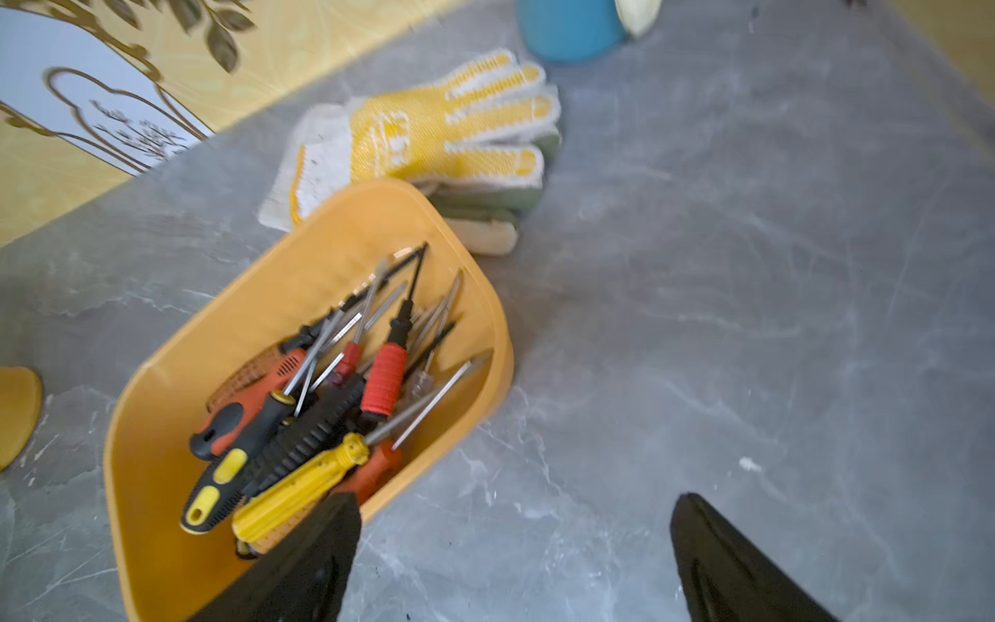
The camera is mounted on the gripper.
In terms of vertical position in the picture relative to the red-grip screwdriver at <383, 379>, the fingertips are further down.
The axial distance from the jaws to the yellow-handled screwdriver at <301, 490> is 7 centimeters.
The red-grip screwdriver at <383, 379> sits 14 centimeters from the gripper's fingertips.
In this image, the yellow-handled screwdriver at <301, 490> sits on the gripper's left.
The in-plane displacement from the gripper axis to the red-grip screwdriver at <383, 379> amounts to 8 centimeters left and 4 centimeters down.
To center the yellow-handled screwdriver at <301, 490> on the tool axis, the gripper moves 11 centimeters left and 8 centimeters down.
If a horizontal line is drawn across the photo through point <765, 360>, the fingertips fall below it.
